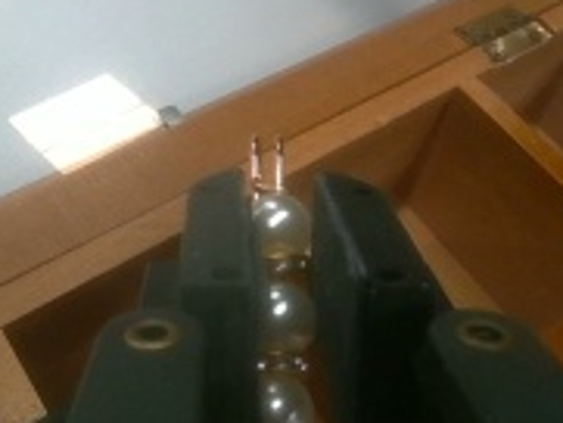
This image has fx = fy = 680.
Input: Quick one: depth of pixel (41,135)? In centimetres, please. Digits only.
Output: 19.5
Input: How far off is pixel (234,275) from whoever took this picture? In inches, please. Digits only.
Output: 3.2
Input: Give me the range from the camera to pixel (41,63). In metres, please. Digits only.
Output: 0.209
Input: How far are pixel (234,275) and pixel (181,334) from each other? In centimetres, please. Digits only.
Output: 1.2
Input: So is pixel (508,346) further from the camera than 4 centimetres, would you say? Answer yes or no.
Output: Yes
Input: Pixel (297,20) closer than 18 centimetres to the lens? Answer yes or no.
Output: No
